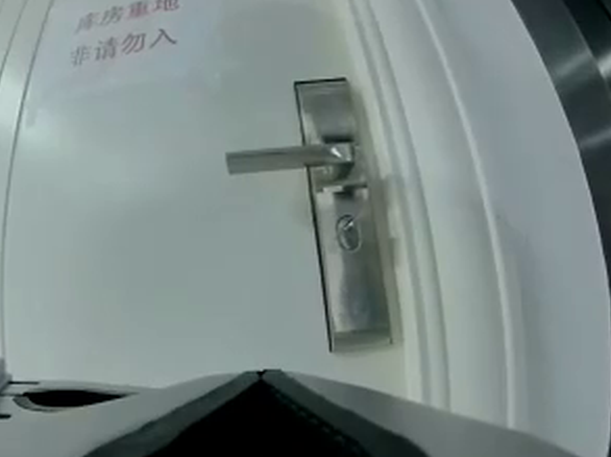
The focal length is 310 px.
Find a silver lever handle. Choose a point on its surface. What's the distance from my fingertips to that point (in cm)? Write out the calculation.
Where the fingertips would meet: at (244, 369), depth ≈ 10.7 cm
Silver lever handle: at (290, 161), depth ≈ 30.3 cm
Ahead = object depth − fingertip depth = 30.3 − 10.7 = 19.6 cm
Right of the fingertips ≈ 3.3 cm
Down from the fingertips ≈ -11.2 cm
Distance = √(ahead² + right² + down²) = √(19.6² + 3.3² + (-11.2)²) = 22.8 cm
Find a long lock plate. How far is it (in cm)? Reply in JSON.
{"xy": [347, 253], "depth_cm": 33.9}
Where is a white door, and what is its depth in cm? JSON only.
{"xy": [136, 211], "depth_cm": 37.1}
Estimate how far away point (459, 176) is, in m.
0.31
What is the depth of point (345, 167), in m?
0.31
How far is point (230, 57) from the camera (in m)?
0.41
